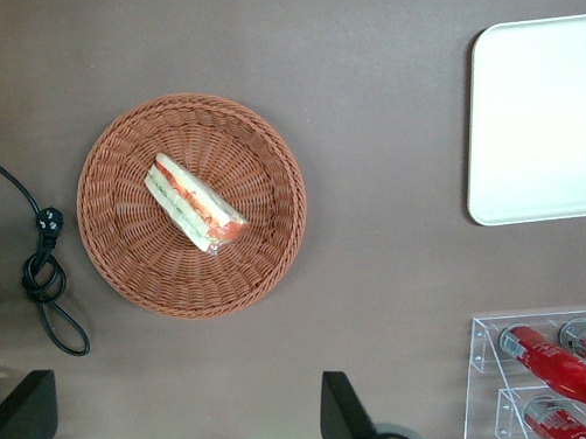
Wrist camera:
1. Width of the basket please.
29.2 cm or so.
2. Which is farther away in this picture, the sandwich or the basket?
The farther one is the basket.
